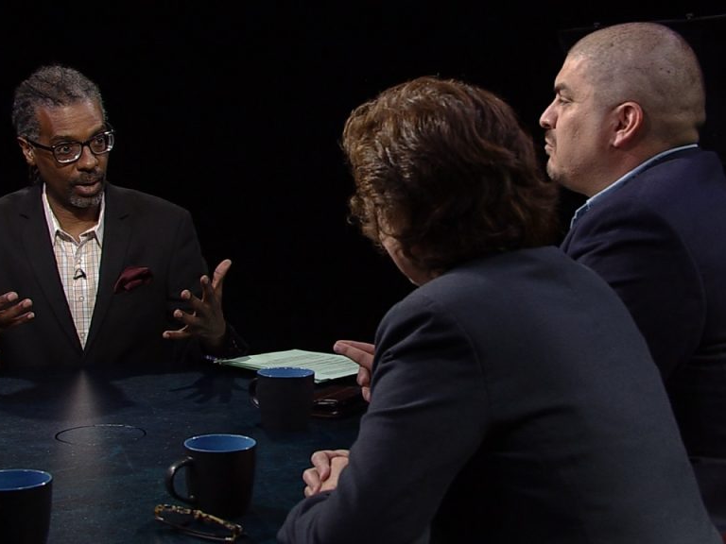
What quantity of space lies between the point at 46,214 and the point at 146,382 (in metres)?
0.95

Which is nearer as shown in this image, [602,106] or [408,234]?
[408,234]

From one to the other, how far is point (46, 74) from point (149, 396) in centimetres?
138

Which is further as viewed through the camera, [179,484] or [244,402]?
[244,402]

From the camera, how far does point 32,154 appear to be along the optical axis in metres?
3.07

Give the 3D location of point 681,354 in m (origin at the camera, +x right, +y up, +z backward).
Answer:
(0.57, -0.15, -1.84)

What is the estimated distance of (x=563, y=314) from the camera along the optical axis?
3.94 ft

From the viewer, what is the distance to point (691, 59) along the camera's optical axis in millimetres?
2220

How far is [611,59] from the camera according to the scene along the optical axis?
2.22 metres

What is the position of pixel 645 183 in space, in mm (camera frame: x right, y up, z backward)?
(550, 172, -2005)

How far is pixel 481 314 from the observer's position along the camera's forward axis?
1.14 metres

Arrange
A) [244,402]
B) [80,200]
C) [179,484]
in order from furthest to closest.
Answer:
[80,200] > [244,402] > [179,484]

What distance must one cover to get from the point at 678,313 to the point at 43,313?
181cm

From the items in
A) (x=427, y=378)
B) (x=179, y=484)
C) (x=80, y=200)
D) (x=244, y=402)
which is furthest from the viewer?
(x=80, y=200)

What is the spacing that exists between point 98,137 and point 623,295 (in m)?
1.78

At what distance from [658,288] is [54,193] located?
1930 millimetres

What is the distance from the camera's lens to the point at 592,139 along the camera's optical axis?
2.22m

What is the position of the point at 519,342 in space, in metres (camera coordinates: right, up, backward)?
(0.18, -0.08, -1.15)

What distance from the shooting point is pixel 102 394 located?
2.20m

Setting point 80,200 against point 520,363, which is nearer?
point 520,363

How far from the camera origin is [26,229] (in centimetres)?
297

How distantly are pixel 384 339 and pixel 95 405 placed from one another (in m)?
1.09

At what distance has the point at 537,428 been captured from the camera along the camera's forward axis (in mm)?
1156
